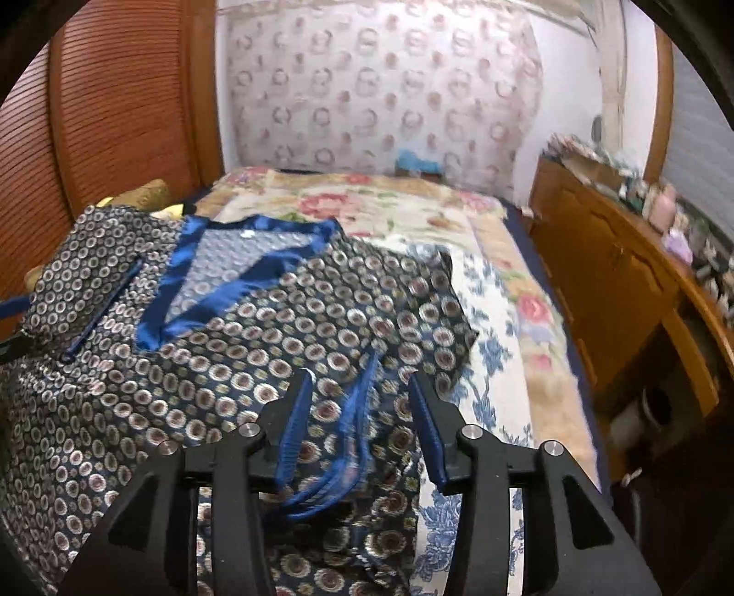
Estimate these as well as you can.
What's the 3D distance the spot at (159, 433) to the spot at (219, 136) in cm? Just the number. 239.9
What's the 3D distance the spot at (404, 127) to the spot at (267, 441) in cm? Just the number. 205.8
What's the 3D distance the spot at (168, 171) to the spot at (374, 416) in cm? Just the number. 136.5
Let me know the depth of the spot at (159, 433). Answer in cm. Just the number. 14.0
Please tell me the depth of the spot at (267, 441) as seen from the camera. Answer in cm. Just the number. 7.1
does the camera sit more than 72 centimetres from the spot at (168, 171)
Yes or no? Yes.
